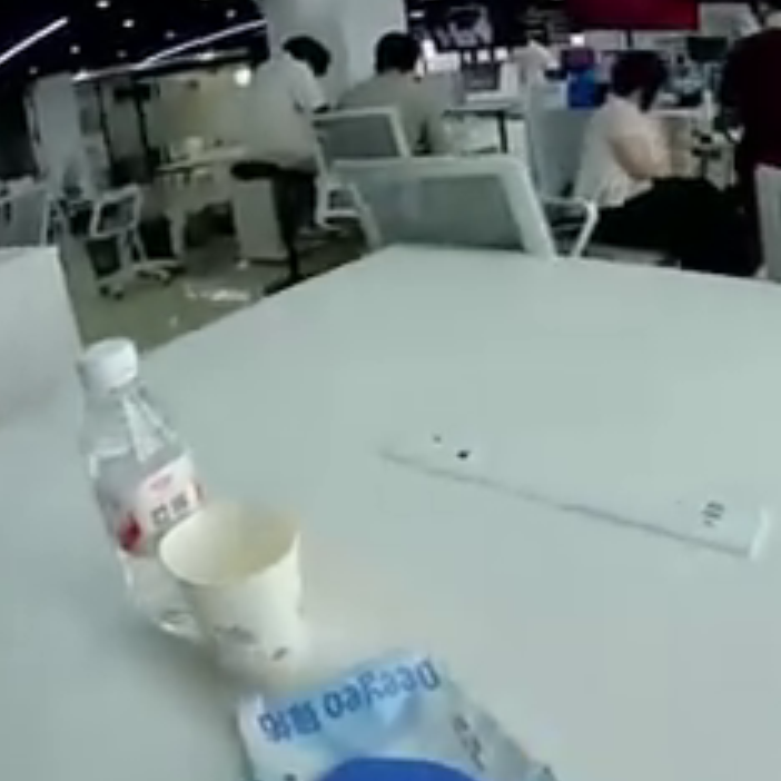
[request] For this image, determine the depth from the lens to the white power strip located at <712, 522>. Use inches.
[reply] Estimated at 17.2 in.
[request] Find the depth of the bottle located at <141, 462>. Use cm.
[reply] About 36.5 cm from the camera.
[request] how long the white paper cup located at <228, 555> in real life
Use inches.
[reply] Somewhere around 3.7 in.
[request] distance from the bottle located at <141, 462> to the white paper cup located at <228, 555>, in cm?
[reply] ~6.9 cm
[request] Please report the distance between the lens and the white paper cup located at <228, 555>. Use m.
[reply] It's about 0.372 m away.
